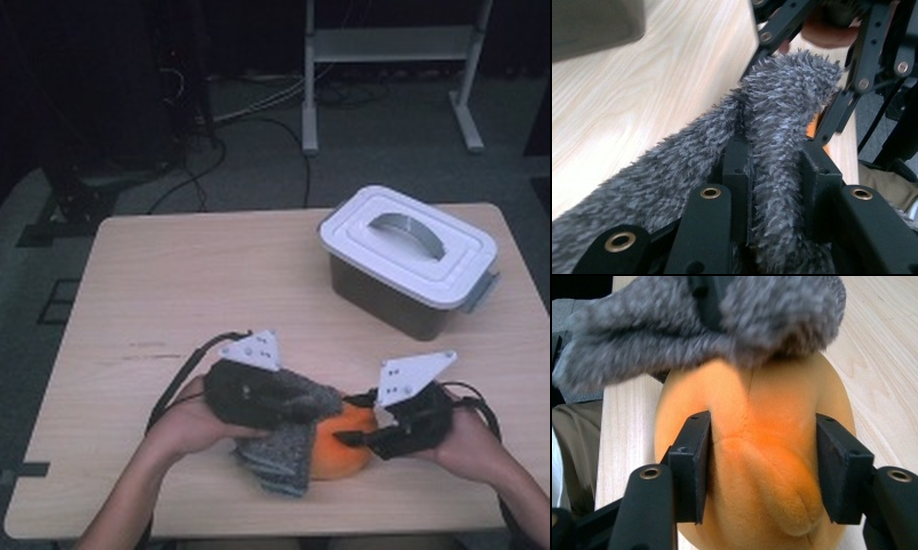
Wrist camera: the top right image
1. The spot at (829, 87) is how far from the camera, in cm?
10.7 cm.
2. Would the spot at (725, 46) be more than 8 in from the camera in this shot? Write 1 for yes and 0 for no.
1
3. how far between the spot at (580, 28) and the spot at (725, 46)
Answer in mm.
157 mm.
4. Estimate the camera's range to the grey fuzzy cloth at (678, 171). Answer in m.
0.093 m.
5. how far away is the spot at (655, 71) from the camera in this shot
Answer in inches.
11.1 in.
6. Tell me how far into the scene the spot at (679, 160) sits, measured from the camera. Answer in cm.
9.4 cm.
